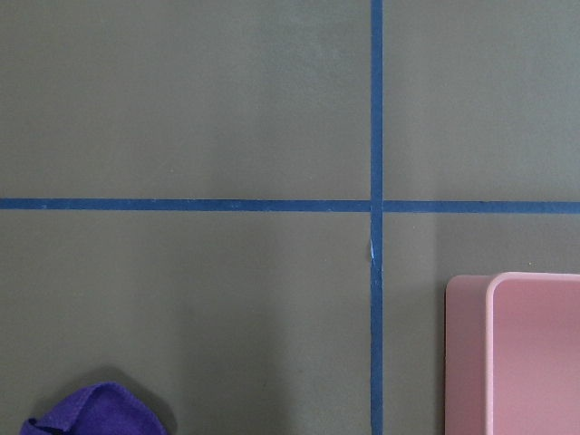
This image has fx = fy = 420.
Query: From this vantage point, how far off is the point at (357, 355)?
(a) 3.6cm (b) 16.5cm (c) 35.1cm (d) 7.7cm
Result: (c)
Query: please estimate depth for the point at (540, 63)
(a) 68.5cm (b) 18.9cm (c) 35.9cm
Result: (c)
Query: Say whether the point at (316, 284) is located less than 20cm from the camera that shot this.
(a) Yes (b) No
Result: (b)
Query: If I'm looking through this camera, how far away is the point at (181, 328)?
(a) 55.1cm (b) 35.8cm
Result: (b)
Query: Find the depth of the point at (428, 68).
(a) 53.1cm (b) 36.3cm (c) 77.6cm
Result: (b)
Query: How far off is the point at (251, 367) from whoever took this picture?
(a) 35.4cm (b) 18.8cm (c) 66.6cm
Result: (a)
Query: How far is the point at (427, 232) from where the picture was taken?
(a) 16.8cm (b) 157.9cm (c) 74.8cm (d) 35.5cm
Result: (d)
